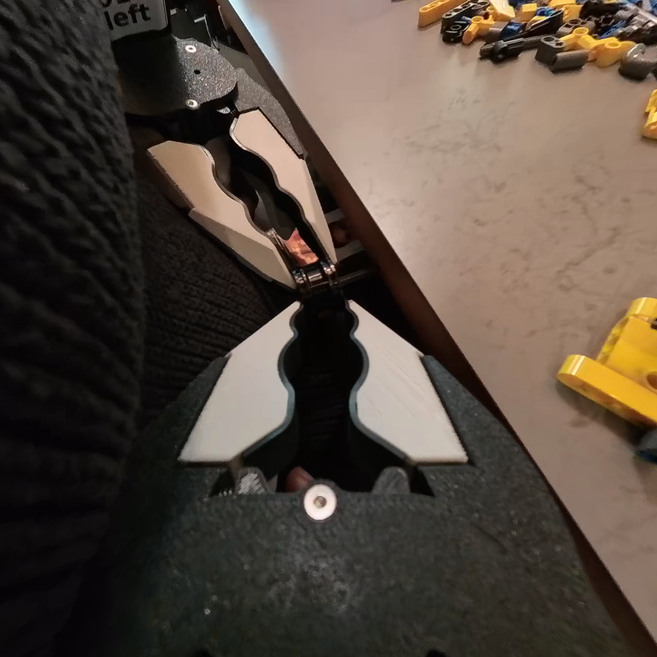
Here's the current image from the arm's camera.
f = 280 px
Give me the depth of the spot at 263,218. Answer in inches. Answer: approx. 7.3 inches
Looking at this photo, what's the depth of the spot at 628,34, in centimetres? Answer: approx. 15.6 centimetres
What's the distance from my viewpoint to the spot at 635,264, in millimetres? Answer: approx. 104 millimetres
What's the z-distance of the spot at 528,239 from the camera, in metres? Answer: approx. 0.115 metres
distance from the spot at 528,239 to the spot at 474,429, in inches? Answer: approx. 3.6 inches
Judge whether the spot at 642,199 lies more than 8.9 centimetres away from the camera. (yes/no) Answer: yes
